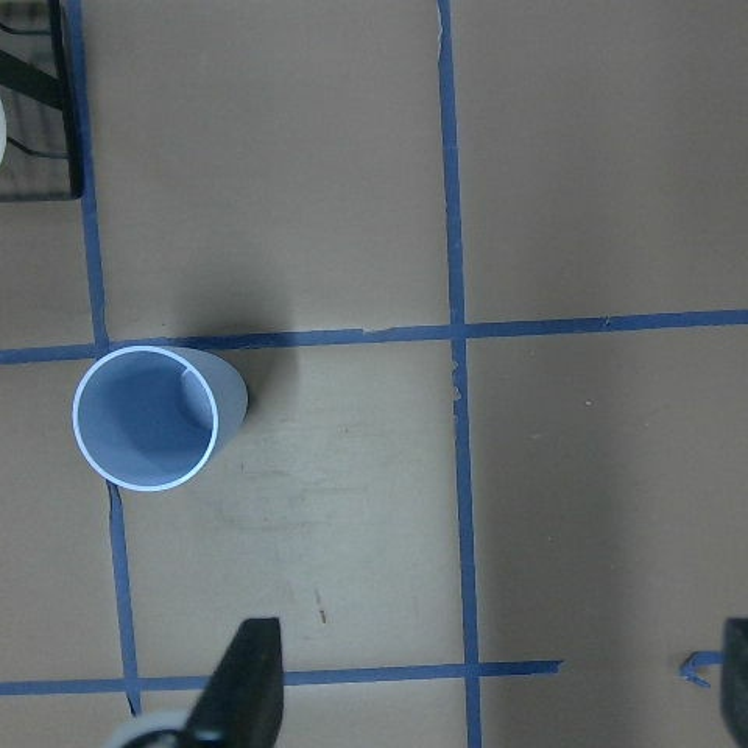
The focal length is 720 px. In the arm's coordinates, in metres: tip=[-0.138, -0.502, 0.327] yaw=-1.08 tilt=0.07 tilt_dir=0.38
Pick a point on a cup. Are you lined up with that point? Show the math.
Cup: at (158, 409)
Where the gripper would land: (459, 438)
Gap right in the image: about -0.198 m
Gap up in the image: about 0.026 m
Image right, in the arm's axes = (cos(yaw), sin(yaw)) = (cos(-1.08), sin(-1.08)) = (0.471, -0.882)
Image up, in the arm's axes = (-sin(yaw), cos(yaw)) = (0.882, 0.471)
Move = gap right * image right + gap up * image up = -0.198 * (0.471, -0.882) + 0.026 * (0.882, 0.471) = (-0.070, 0.187) m
Goal = tip + move = (-0.138, -0.502) + (-0.070, 0.187) = (-0.208, -0.315) m
Length of the move = sqrt((-0.070)^2 + 0.187^2) = 0.200 m
Lined up (within 0.02 m)? 0.200 >= 0.02, so no
